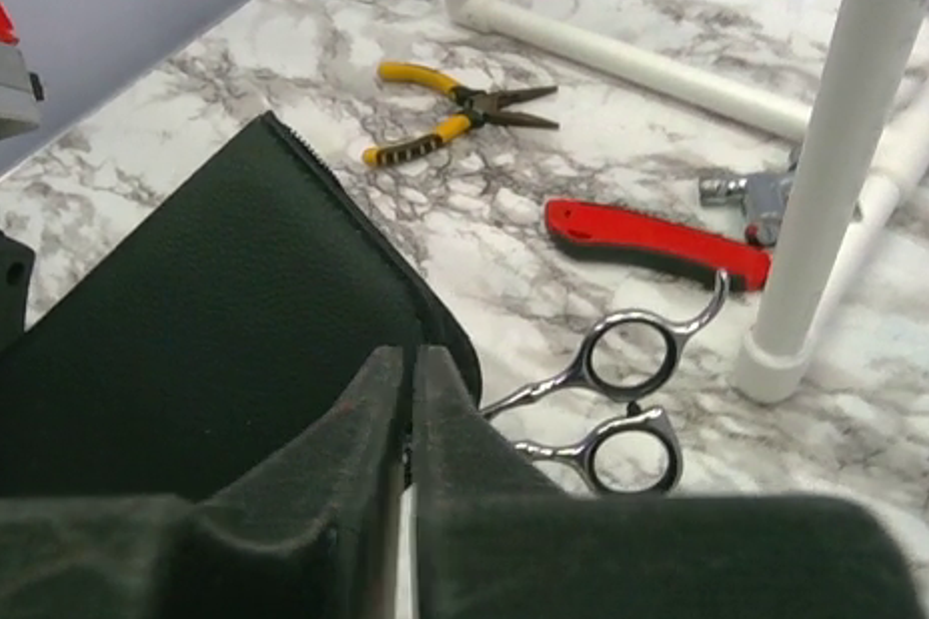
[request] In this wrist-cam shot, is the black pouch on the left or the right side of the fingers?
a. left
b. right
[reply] a
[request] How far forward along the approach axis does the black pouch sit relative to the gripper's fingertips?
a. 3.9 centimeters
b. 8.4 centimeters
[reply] a
